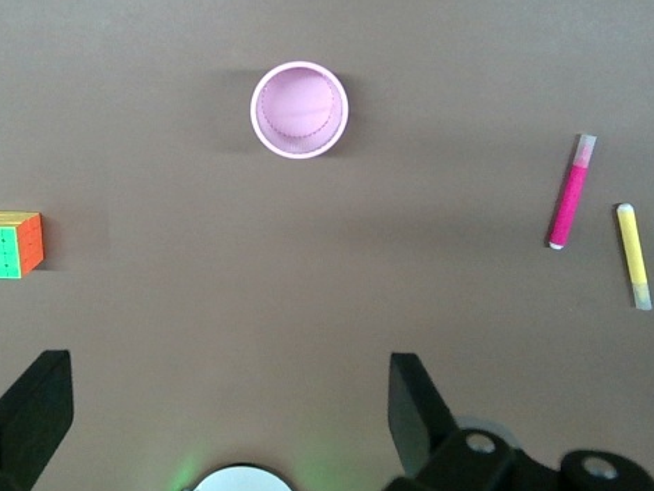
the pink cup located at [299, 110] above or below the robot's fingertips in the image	Above
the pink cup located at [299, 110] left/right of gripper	Right
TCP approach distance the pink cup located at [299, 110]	43.2 centimetres
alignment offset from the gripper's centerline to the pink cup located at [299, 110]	Right: 4.8 centimetres, up: 10.3 centimetres
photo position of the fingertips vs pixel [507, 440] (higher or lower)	Higher
